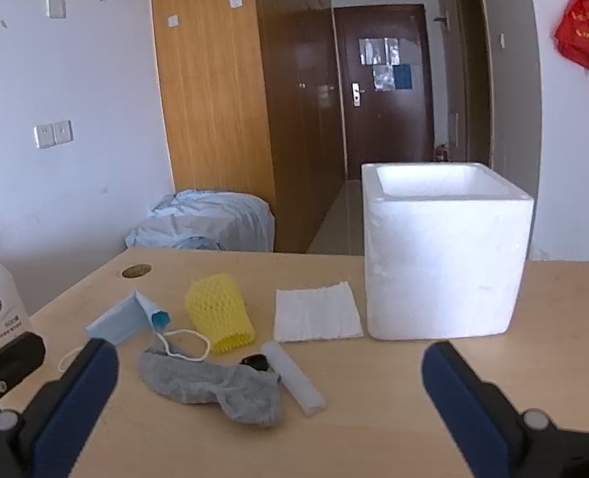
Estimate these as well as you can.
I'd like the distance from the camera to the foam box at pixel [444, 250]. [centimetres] 33.0cm
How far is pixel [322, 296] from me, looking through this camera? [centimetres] 47.8cm
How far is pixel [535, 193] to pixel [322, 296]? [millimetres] 1412mm
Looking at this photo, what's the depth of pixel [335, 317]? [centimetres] 43.3cm
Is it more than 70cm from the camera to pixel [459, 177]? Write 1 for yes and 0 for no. 0
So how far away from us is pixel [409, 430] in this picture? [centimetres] 26.6cm
